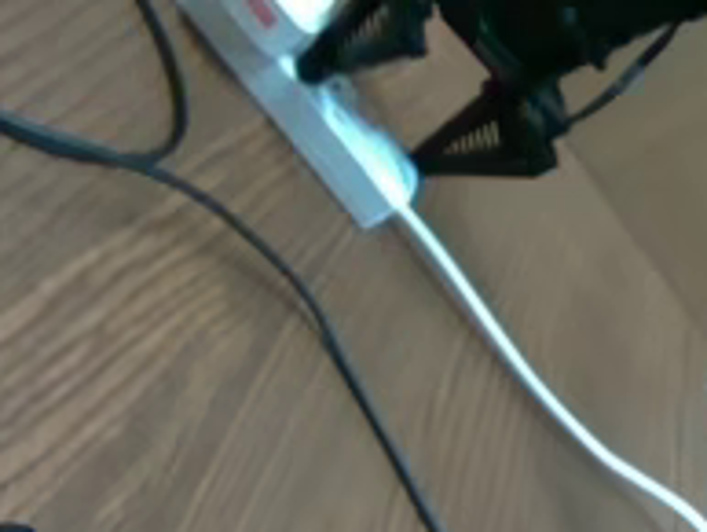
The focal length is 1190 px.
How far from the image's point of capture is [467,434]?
2.057 ft

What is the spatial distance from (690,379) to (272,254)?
50.3 centimetres

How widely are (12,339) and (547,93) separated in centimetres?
30.2

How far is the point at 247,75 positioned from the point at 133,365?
0.693 ft

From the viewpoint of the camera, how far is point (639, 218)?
1031 millimetres

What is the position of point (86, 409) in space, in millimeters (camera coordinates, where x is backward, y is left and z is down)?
(-439, 86, 47)

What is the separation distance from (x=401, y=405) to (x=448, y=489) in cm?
4.6

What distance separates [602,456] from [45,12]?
0.401m

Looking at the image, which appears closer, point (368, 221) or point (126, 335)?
point (126, 335)

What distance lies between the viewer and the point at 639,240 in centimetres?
103.8

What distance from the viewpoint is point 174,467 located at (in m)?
0.455

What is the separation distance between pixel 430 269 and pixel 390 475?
0.538 feet

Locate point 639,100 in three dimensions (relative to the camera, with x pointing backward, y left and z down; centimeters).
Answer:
(-98.7, -24.1, -14.0)

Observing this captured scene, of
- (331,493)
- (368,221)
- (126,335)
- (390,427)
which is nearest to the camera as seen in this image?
(126,335)

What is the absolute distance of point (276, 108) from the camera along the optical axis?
0.635m

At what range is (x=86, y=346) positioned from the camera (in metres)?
0.454

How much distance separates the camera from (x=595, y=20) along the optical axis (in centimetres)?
57.9

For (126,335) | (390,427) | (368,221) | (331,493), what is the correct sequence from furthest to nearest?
(368,221) → (390,427) → (331,493) → (126,335)

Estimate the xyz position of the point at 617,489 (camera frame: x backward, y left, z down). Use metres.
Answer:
(-0.730, -0.162, 0.139)

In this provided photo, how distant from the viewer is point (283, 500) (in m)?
0.492

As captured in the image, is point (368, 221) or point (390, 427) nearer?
point (390, 427)

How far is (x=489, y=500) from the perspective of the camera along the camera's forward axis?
23.94 inches
